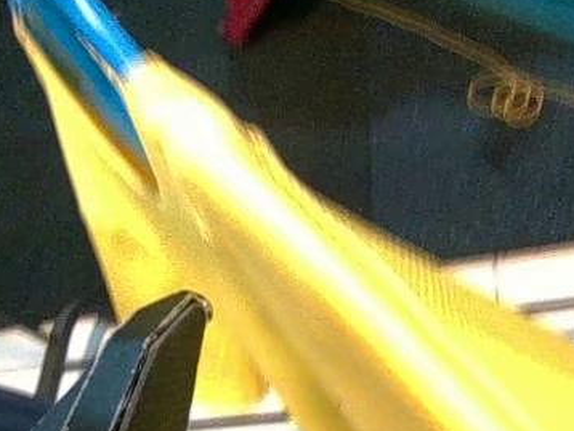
The distance from the camera to the spot at [499, 159] is 979 mm.
Relative to the camera, the spot at [488, 122] sits at a depth of 1023 mm.
The camera sees the spot at [427, 173] at a depth of 1009 mm.
Looking through the camera, the spot at [430, 153] is about 1028 mm away.
Looking at the spot at [563, 122] and the spot at [100, 409], what sits nearer the lens is the spot at [100, 409].
The estimated depth of the spot at [449, 199] from the camera is 970 mm.
